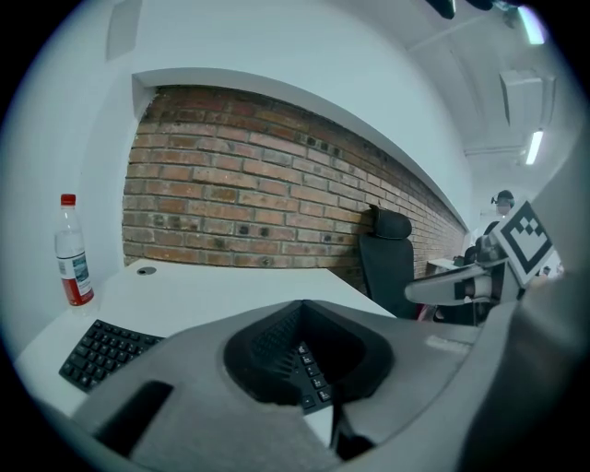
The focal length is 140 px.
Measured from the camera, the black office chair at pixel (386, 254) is 23 in away.
